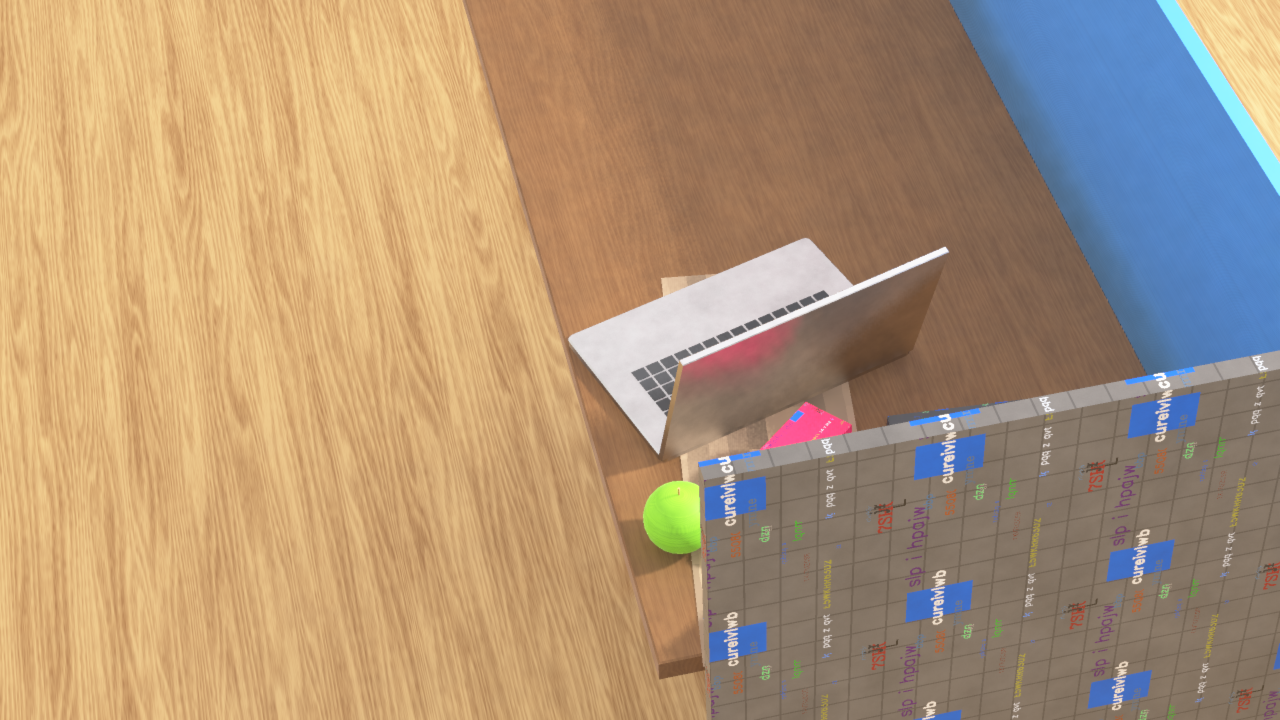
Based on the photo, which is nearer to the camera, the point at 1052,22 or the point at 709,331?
the point at 709,331

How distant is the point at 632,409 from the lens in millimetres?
2791

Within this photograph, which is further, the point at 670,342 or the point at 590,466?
the point at 590,466

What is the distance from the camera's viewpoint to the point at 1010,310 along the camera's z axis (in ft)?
9.51

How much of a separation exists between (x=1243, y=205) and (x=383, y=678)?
1562 millimetres

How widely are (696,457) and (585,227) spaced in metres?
0.41

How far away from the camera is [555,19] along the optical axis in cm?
333.6

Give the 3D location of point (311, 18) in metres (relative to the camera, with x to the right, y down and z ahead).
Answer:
(-0.633, -0.658, 4.723)

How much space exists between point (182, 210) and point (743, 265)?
167.6 cm

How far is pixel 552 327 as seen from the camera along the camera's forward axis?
4.09 meters

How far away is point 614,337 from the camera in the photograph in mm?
2875

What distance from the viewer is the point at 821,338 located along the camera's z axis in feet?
8.81

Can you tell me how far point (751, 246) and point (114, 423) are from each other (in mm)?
1409

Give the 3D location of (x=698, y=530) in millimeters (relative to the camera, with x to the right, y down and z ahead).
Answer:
(62, 181, 2606)

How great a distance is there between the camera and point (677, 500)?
2607 millimetres

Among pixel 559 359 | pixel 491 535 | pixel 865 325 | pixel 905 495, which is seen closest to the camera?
pixel 905 495

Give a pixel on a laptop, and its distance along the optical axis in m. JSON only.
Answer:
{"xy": [759, 355], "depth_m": 2.640}

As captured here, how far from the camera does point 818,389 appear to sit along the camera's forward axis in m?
2.80
